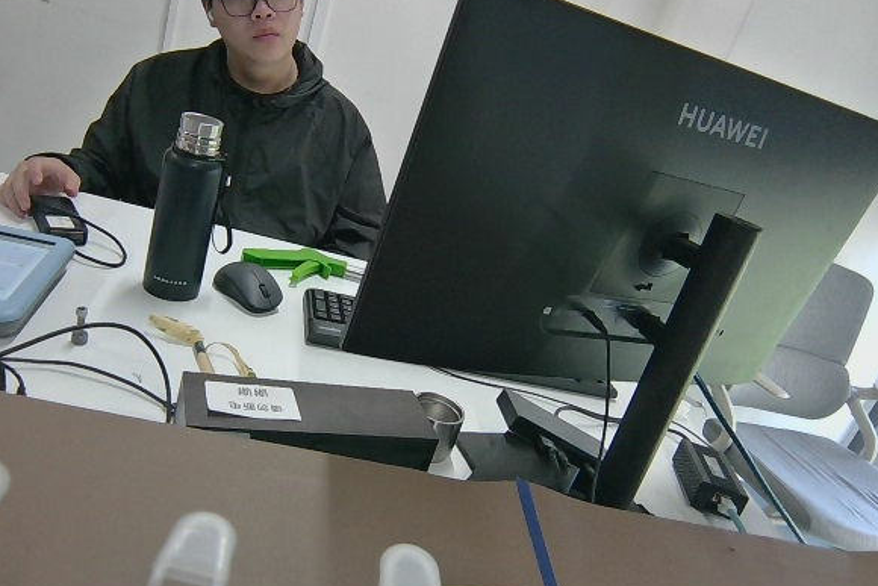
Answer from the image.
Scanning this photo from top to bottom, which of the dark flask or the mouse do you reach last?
the mouse

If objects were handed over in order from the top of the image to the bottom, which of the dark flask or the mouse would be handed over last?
the mouse

